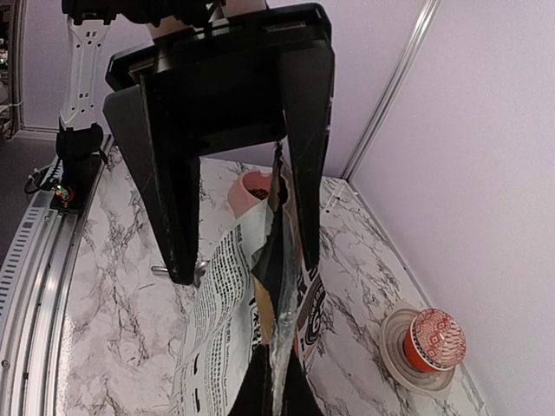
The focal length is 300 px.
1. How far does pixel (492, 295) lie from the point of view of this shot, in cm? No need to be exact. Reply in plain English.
From the lens, pixel (492, 295) is about 48 cm away.
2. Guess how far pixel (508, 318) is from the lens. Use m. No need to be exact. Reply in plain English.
The distance from the camera to pixel (508, 318) is 0.43 m.
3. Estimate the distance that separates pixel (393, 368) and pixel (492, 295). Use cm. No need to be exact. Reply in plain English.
Between pixel (393, 368) and pixel (492, 295), the distance is 28 cm.
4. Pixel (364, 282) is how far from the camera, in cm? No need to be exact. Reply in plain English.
From the viewpoint of this photo, pixel (364, 282) is 59 cm away.
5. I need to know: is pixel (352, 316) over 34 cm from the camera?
yes
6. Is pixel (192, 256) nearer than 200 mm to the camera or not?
yes
